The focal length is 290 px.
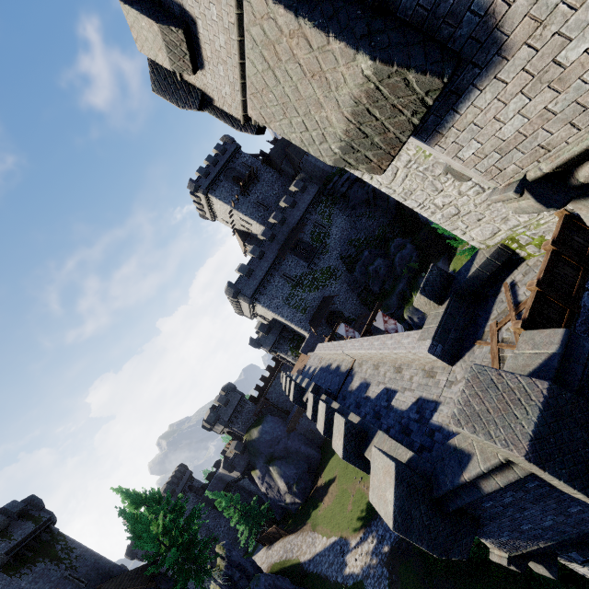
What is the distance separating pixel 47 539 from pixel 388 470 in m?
37.6

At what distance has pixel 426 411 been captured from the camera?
32.7 ft

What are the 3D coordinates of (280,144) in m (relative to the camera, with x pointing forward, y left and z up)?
(49.22, 2.38, 25.15)

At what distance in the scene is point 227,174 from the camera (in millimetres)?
49000

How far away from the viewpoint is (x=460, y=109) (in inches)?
110

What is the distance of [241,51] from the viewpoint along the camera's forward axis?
769 cm

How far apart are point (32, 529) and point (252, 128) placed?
39234 mm

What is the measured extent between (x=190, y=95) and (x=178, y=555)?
33.3 metres

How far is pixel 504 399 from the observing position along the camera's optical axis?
524 centimetres

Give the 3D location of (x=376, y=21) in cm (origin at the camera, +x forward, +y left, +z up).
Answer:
(237, -66, 220)

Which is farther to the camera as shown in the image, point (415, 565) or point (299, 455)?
point (299, 455)

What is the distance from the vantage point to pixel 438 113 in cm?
293

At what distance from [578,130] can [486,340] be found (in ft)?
26.7

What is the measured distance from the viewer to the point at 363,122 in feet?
9.55

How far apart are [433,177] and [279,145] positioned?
4633cm

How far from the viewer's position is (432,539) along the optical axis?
20.9ft

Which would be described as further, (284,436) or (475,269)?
(284,436)

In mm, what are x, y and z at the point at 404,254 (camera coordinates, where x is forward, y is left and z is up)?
(37969, -14179, 5161)

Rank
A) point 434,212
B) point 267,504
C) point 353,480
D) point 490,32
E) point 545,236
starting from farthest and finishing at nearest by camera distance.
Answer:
1. point 267,504
2. point 353,480
3. point 434,212
4. point 545,236
5. point 490,32

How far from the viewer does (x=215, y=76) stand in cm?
895

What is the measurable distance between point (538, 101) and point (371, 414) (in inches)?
519

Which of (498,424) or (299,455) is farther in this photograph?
(299,455)

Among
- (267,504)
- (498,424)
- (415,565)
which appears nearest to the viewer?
(498,424)
